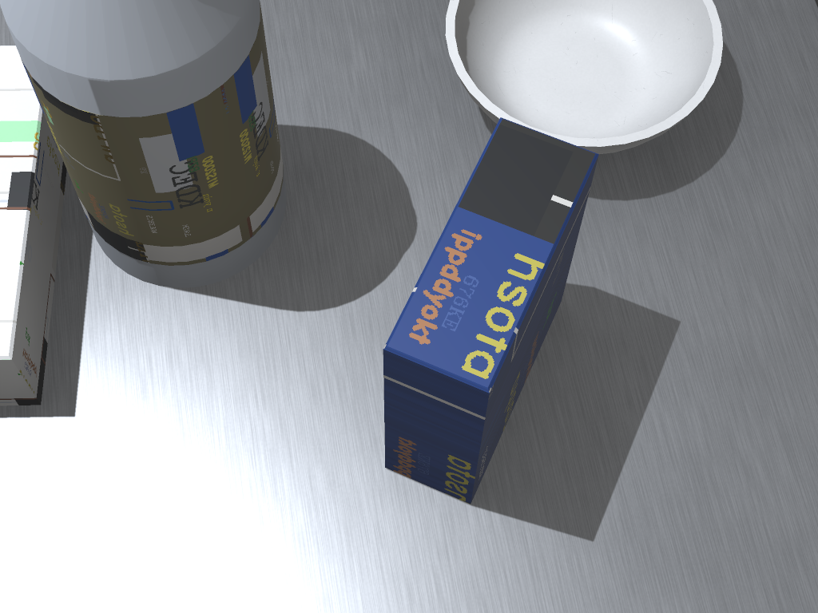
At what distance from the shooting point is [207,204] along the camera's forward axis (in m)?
0.373

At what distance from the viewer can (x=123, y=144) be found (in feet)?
1.113

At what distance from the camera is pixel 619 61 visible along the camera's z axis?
0.448 metres

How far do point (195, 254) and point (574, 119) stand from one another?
136 millimetres

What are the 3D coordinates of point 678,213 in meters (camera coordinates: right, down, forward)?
(0.088, -0.030, 0.426)

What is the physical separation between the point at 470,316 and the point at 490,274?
0.041 feet

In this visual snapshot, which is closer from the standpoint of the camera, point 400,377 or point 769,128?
point 400,377

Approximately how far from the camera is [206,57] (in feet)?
1.050

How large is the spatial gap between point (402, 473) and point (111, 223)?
113 mm

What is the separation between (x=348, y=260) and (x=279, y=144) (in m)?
0.044

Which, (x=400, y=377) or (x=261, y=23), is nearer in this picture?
(x=400, y=377)

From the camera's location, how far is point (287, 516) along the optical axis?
14.94 inches

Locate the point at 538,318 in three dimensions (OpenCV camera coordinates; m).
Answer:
(0.035, 0.003, 0.356)

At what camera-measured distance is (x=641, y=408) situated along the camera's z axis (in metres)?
0.396

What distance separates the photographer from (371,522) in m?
0.379

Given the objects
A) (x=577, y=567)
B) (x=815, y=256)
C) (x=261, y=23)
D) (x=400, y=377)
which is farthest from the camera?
(x=815, y=256)

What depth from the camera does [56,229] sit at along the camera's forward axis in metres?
0.415
